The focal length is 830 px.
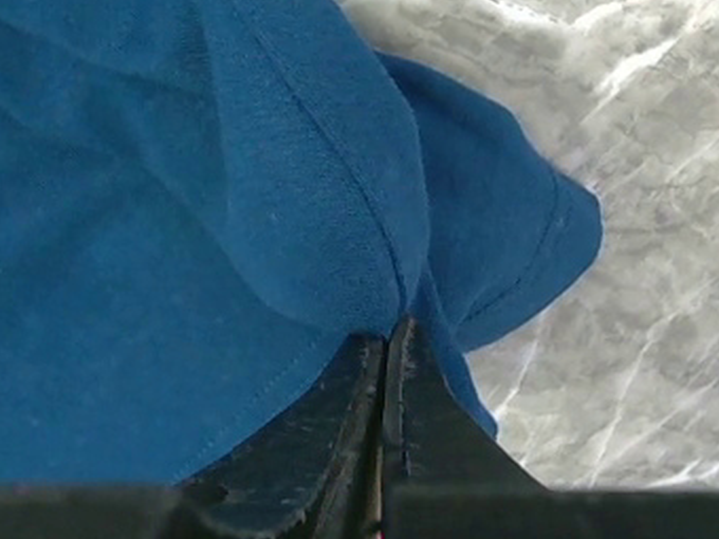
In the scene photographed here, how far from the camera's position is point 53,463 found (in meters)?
0.22

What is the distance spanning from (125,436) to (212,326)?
0.04 meters

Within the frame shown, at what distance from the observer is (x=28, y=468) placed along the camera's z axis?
22.3 centimetres

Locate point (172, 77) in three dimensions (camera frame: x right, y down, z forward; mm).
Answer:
(-37, -38, 167)

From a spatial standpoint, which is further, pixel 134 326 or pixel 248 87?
pixel 134 326

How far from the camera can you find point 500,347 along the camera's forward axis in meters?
0.22

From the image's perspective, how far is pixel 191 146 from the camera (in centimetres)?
17.7

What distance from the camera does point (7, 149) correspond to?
18.5 cm

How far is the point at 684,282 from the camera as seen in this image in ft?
0.71

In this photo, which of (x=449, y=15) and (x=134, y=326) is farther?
(x=134, y=326)

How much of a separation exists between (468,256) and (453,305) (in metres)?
0.01

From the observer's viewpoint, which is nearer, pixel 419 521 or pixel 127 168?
pixel 419 521

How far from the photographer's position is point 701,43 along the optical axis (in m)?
0.19

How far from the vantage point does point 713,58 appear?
7.44 inches

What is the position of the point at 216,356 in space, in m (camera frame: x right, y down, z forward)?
(-0.035, 0.021, 0.209)

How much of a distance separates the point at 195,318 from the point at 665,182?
121 mm
